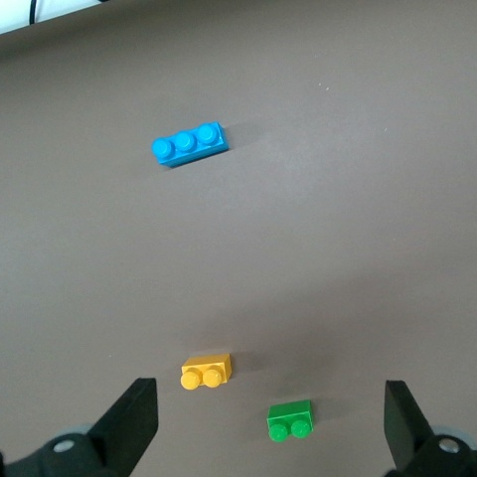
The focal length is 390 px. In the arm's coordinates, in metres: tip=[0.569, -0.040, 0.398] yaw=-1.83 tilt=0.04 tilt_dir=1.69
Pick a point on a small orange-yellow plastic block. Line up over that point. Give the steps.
Small orange-yellow plastic block: pixel (211, 372)
Where the gripper would land: (301, 256)
Offset right in the image ≈ -0.126 m
Offset up in the image ≈ -0.151 m
Image right, in the arm's axes = (cos(yaw), sin(yaw)) = (cos(-1.83), sin(-1.83)) = (-0.256, -0.967)
Image up, in the arm's axes = (-sin(yaw), cos(yaw)) = (0.967, -0.256)
Move = offset right × image right + offset up × image up = -0.126 × (-0.256, -0.967) + (-0.151) × (0.967, -0.256) = (-0.114, 0.160) m
Goal = tip + move = (0.569, -0.040) + (-0.114, 0.160) = (0.455, 0.120) m
Distance to move = √((-0.114)² + 0.160²) = 0.196 m
Already lined up (within 0.02 m)? 0.196 ≥ 0.02, so no
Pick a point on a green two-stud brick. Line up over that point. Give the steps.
Green two-stud brick: pixel (290, 417)
Where the gripper would land: (301, 256)
Offset right in the image ≈ -0.020 m
Offset up in the image ≈ -0.227 m
Image right, in the arm's axes = (cos(yaw), sin(yaw)) = (cos(-1.83), sin(-1.83)) = (-0.256, -0.967)
Image up, in the arm's axes = (-sin(yaw), cos(yaw)) = (0.967, -0.256)
Move = offset right × image right + offset up × image up = -0.020 × (-0.256, -0.967) + (-0.227) × (0.967, -0.256) = (-0.214, 0.077) m
Goal = tip + move = (0.569, -0.040) + (-0.214, 0.077) = (0.355, 0.037) m
Distance to move = √((-0.214)² + 0.077²) = 0.227 m
Already lined up (within 0.02 m)? 0.227 ≥ 0.02, so no
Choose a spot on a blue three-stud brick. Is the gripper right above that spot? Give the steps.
Blue three-stud brick: pixel (191, 144)
Where the gripper would land: (301, 256)
Offset right in the image ≈ -0.145 m
Offset up in the image ≈ 0.160 m
Image right, in the arm's axes = (cos(yaw), sin(yaw)) = (cos(-1.83), sin(-1.83)) = (-0.256, -0.967)
Image up, in the arm's axes = (-sin(yaw), cos(yaw)) = (0.967, -0.256)
Move = offset right × image right + offset up × image up = -0.145 × (-0.256, -0.967) + 0.160 × (0.967, -0.256) = (0.192, 0.099) m
Goal = tip + move = (0.569, -0.040) + (0.192, 0.099) = (0.761, 0.059) m
Distance to move = √(0.192² + 0.099²) = 0.216 m
Lined up (within 0.02 m)? 0.216 ≥ 0.02, so no
